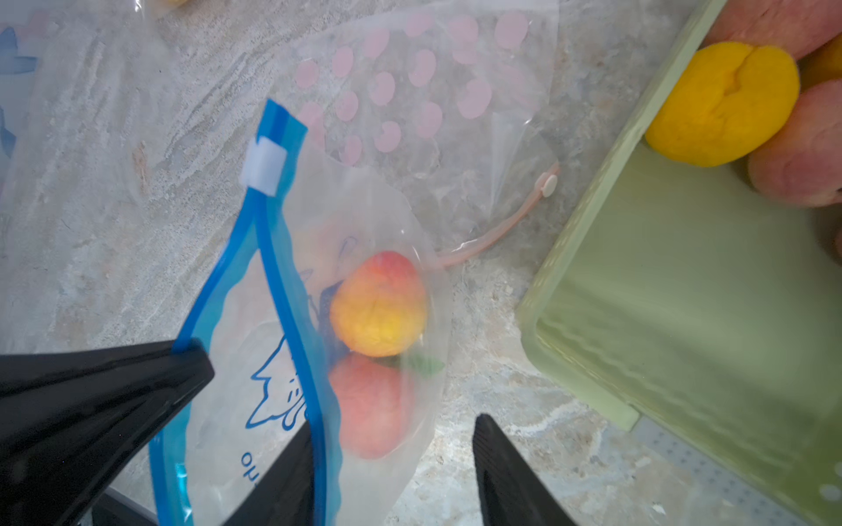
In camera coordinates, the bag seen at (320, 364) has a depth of 9 cm.
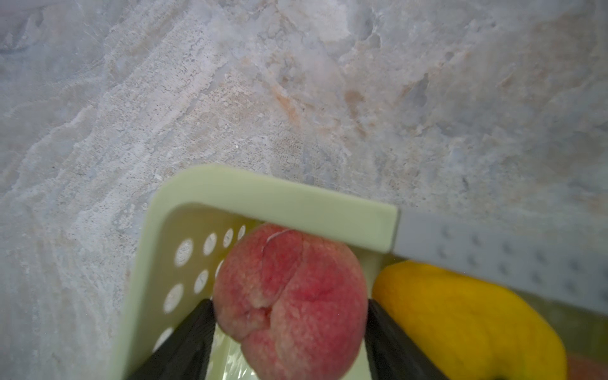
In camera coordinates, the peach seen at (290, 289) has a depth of 8 cm.
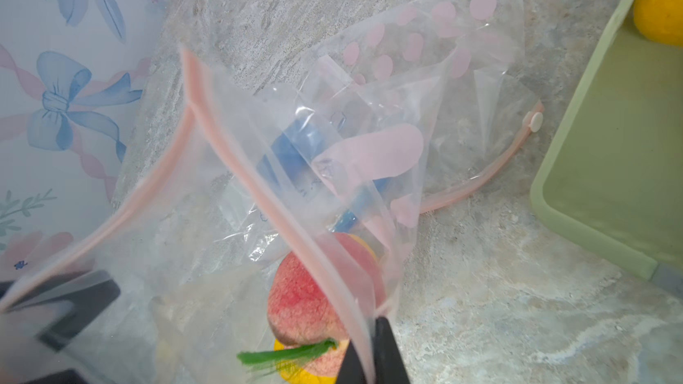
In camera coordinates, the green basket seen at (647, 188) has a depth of 21 cm.
